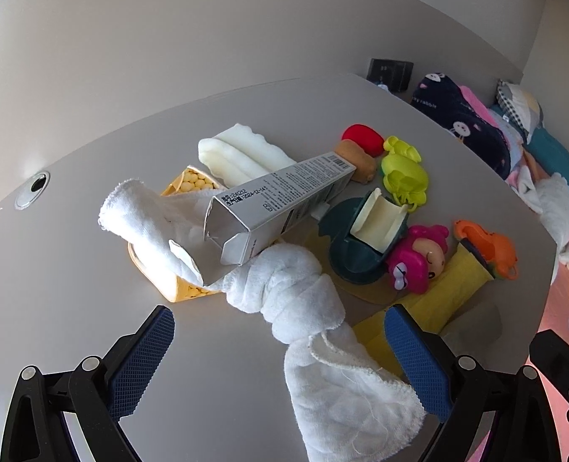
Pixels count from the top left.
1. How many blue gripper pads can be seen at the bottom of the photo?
Two blue gripper pads can be seen.
2. quick q: the opened grey carton located at (280, 202) farther from cam than the teal holder located at (355, 244)? Answer yes or no.
no
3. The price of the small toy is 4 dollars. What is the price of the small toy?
4 dollars
4. What depth would a depth sensor at the camera report for pixel (148, 96) in mm? Tell me briefly.
From the lens, pixel (148, 96) is about 274 mm away.
5. How far back from the lens is the knotted white towel located at (292, 285) in mm? Use a full sentence.
The depth of the knotted white towel located at (292, 285) is 125 mm.
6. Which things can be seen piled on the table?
There is white cloth, a grey box, a yellow basket, a dark teal object with a cream block, and several small colourful toys.
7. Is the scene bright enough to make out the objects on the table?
Yes, the table is evenly lit and the objects on it are easy to see.
